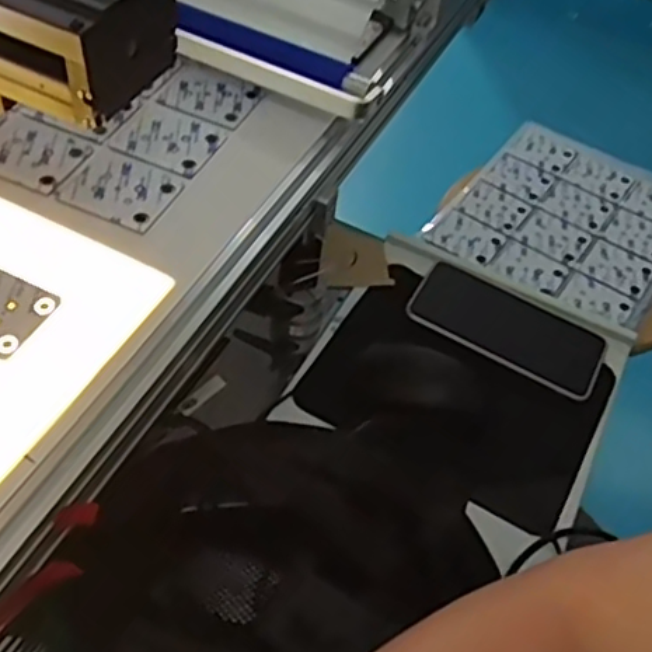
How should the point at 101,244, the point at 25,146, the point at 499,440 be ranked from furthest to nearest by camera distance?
the point at 499,440 > the point at 25,146 > the point at 101,244

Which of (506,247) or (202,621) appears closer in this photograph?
(202,621)

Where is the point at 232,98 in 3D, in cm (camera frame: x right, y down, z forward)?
(-7.0, -16.9, 60.5)

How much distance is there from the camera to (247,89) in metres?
0.61

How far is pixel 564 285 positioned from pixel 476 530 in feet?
1.08

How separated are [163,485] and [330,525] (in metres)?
0.10

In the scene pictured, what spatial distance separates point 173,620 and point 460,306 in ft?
1.09

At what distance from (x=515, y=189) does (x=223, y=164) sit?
43.9cm

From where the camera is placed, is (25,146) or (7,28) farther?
(25,146)

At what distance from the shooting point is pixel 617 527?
7.595 ft

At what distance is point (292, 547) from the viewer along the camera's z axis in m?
0.51

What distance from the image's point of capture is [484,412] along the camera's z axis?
0.63m

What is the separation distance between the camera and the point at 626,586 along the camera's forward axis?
1.271ft

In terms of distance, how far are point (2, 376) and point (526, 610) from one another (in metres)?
0.29

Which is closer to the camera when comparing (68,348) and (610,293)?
(68,348)

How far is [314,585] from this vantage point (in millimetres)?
457

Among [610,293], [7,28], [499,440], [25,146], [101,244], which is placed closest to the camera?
[7,28]

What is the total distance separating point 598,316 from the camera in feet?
2.57

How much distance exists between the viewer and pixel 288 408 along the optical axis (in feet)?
2.06

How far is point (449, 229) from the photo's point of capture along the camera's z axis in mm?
848

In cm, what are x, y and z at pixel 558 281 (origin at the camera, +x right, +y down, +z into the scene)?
(23.2, -4.5, 81.5)

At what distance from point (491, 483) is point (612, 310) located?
0.28m

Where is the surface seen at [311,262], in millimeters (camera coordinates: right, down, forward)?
(-11, -49, 637)
